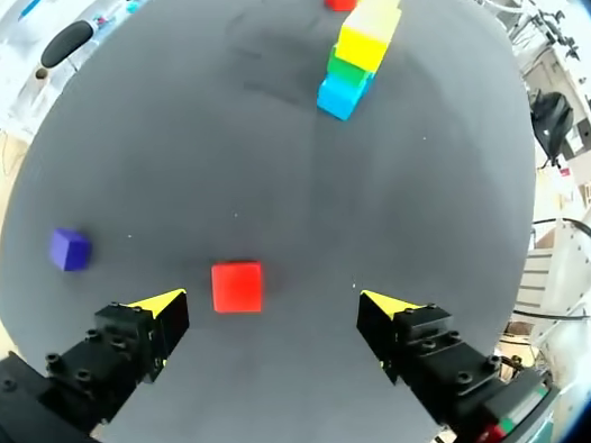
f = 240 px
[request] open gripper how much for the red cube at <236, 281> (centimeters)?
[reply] Roughly 3.1 cm.
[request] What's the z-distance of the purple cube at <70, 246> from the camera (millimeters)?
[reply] About 147 mm from the camera.
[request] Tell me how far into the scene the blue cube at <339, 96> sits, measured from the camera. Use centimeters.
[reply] It's about 16.5 cm away.
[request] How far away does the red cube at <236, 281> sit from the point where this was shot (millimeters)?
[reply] 141 mm, roughly.
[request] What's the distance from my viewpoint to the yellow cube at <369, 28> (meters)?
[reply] Somewhere near 0.106 m.
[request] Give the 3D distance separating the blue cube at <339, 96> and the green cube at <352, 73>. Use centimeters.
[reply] 2.2 cm
